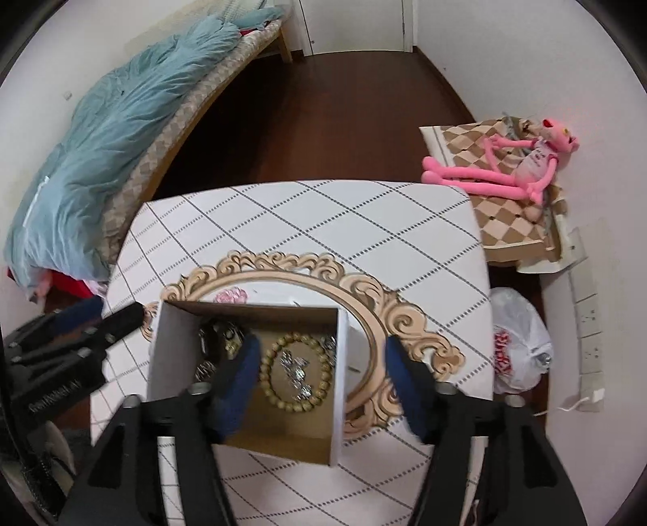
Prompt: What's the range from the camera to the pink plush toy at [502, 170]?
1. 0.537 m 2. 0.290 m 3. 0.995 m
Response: 1.

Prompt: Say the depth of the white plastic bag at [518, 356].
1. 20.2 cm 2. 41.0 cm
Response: 2.

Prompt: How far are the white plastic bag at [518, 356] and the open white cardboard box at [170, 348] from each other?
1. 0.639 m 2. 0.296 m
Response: 1.

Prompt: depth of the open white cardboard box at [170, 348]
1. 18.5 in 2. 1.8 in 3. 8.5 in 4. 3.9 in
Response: 3.

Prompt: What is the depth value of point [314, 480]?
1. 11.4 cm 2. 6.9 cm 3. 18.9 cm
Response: 3.

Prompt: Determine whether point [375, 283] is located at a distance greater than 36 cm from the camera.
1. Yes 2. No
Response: 2.

